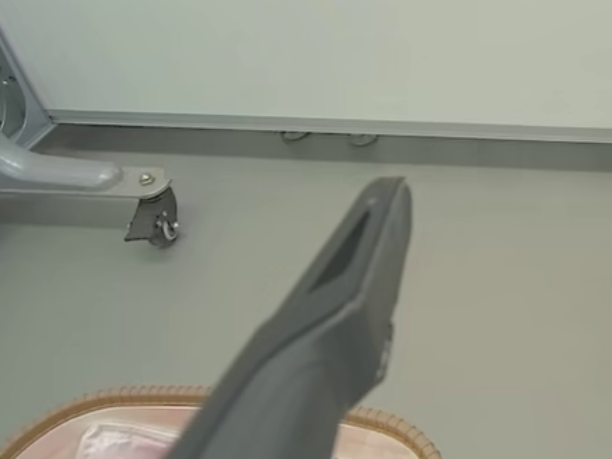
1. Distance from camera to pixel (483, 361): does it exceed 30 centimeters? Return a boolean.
true
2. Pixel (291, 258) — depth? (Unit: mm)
Approximately 792 millimeters.
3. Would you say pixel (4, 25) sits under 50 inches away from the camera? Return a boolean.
true
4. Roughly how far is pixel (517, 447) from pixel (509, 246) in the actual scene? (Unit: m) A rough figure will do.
Straight line: 0.23 meters.
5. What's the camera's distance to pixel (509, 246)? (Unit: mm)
The camera is 720 millimeters from pixel (509, 246).
